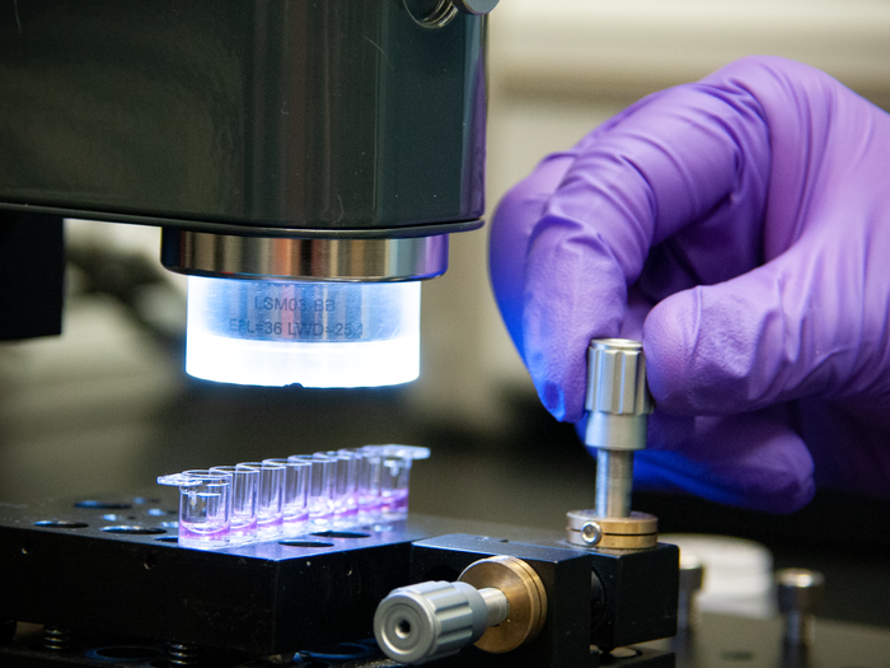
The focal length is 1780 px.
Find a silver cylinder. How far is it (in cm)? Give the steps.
Location: (304, 257)
Opposite edges: (162, 255), (446, 260)
Span in the image = √((446 - 162)² + (260 - 255)²) = 284 px
Actual span ≈ 3.7 cm
Distance = focal length · actual span / span in the image = 1780 · 3.7 / 284 = 23.2 cm
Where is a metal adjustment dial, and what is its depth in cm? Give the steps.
Location: (463, 612)
Opposite edges: (374, 634), (546, 592)
Span in the image = √((546 - 374)² + (634 - 592)²) = 177 px
Actual span ≈ 2.2 cm
Distance = focal length · actual span / span in the image = 1780 · 2.2 / 177 = 22.1 cm
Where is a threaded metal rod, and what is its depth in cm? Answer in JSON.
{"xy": [613, 482], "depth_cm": 25.4}
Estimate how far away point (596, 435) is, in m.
0.25
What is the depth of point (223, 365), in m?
0.24
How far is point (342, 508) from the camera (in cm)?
26.8
